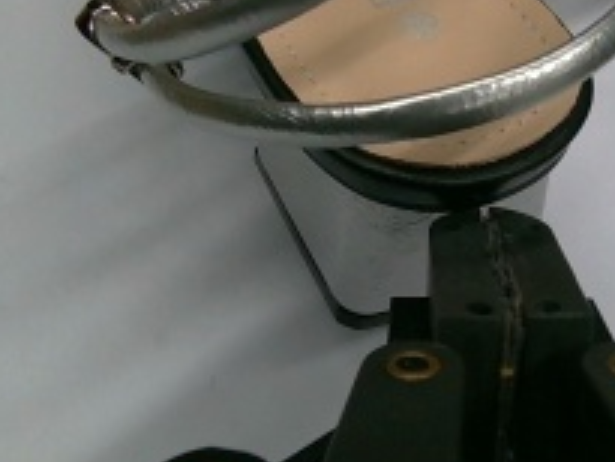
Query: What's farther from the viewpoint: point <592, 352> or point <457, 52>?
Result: point <457, 52>
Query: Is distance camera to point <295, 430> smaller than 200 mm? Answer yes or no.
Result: yes
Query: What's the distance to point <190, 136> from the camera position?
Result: approximately 180 mm
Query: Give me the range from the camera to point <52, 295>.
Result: approximately 161 mm
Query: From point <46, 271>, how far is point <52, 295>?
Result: approximately 6 mm
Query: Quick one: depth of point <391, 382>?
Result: approximately 67 mm
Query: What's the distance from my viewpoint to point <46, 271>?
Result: approximately 163 mm
